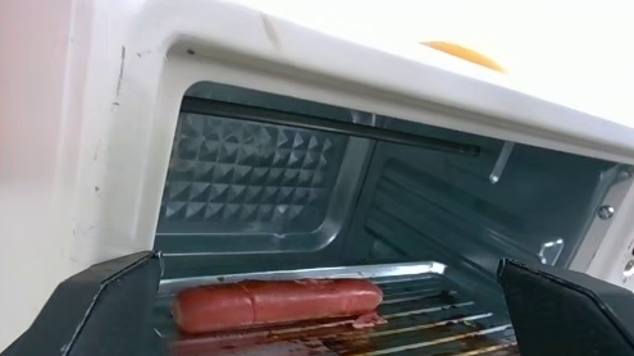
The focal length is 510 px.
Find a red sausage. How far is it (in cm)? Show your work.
Location: (250, 302)
Edges: (274, 280), (279, 322)
Apparent size = √((279 - 274)² + (322 - 280)²) = 42 px
True size ≈ 2.2 cm
Distance from the camera = focal length · true size / apparent size = 510 · 2.2 / 42 = 26.7 cm
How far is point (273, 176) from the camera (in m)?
0.386
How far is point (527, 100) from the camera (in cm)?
16.9
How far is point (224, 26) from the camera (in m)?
0.112
